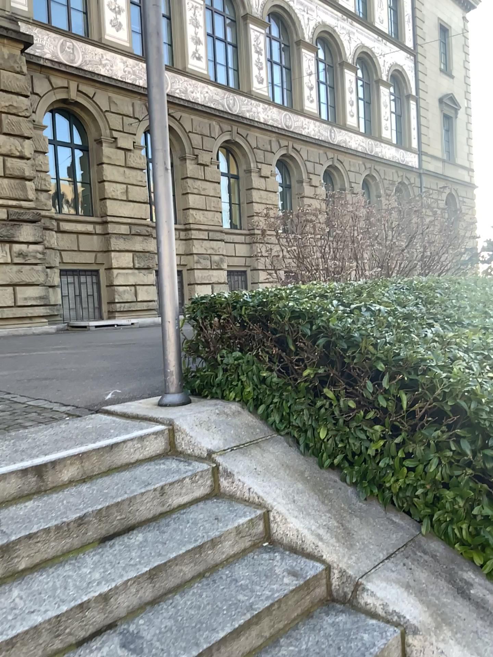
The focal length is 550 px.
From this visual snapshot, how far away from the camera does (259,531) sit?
96.6 inches

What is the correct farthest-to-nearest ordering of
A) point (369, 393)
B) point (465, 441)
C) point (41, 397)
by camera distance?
point (41, 397)
point (369, 393)
point (465, 441)

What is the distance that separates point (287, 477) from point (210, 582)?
738 millimetres

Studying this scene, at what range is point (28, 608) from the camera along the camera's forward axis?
69.5 inches

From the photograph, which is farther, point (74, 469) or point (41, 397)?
point (41, 397)

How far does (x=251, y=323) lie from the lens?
347 cm

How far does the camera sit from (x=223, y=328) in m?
3.57

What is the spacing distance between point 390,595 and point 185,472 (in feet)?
3.41

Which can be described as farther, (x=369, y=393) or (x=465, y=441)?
(x=369, y=393)

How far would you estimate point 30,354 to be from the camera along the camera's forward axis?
16.2ft

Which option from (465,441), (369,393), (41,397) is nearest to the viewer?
(465,441)

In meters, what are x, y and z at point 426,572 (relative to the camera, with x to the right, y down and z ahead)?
(0.78, 1.08, 2.34)

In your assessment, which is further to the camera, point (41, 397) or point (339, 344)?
point (41, 397)

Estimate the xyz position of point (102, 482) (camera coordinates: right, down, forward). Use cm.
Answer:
(-65, 74, 249)

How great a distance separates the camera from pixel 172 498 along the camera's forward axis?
2.51 m

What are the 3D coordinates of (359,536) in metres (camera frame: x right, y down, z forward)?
(0.51, 0.97, 2.45)

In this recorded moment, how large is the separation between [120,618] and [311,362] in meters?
1.64

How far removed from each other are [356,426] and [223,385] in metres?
0.98

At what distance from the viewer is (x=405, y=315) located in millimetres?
3234

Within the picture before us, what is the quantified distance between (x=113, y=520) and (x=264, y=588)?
69 cm

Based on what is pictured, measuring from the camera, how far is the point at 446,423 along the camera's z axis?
255cm

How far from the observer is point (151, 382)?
4.28 metres

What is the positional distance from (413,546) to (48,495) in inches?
64.4
